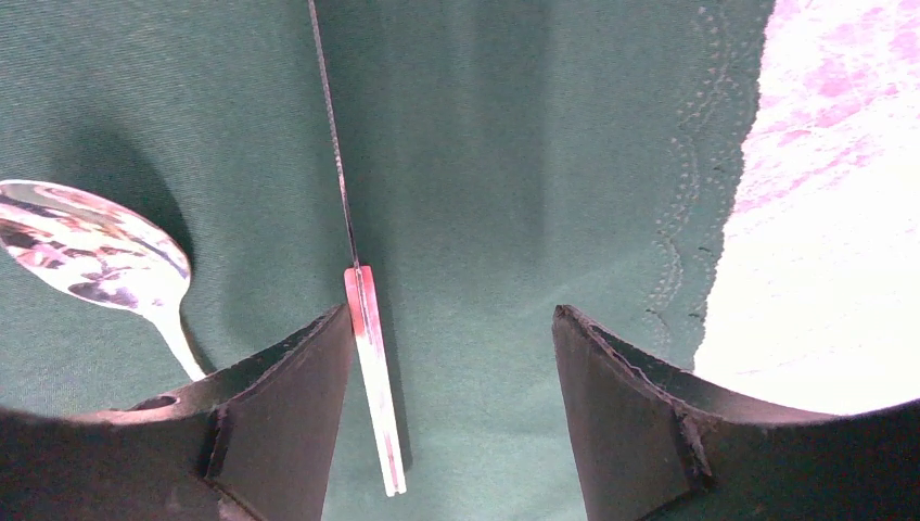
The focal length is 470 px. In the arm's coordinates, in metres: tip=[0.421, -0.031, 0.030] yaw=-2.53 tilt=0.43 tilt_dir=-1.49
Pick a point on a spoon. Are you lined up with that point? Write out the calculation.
Spoon: at (78, 239)
Where the gripper would land: (443, 289)
Error right in the image ≈ -0.091 m
Error up in the image ≈ 0.039 m
Image right, in the arm's axes = (cos(yaw), sin(yaw)) = (cos(-2.53), sin(-2.53)) = (-0.819, -0.574)
Image up, in the arm's axes = (-sin(yaw), cos(yaw)) = (0.574, -0.819)
Move = error right × image right + error up × image up = -0.091 × (-0.819, -0.574) + 0.039 × (0.574, -0.819) = (0.097, 0.020) m
New position = tip + move = (0.421, -0.031) + (0.097, 0.020) = (0.518, -0.011) m
Length of the move = √(0.097² + 0.020²) = 0.099 m
Lined up (within 0.02 m)? 0.099 ≥ 0.02, so no
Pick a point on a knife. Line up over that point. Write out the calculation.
Knife: at (359, 276)
Where the gripper would land: (443, 289)
Error right in the image ≈ -0.027 m
Error up in the image ≈ 0.010 m
Image right, in the arm's axes = (cos(yaw), sin(yaw)) = (cos(-2.53), sin(-2.53)) = (-0.819, -0.574)
Image up, in the arm's axes = (-sin(yaw), cos(yaw)) = (0.574, -0.819)
Move = error right × image right + error up × image up = -0.027 × (-0.819, -0.574) + 0.010 × (0.574, -0.819) = (0.028, 0.007) m
New position = tip + move = (0.421, -0.031) + (0.028, 0.007) = (0.449, -0.024) m
Length of the move = √(0.028² + 0.007²) = 0.029 m
Lined up before the move (within 0.02 m)? 0.029 ≥ 0.02, so no
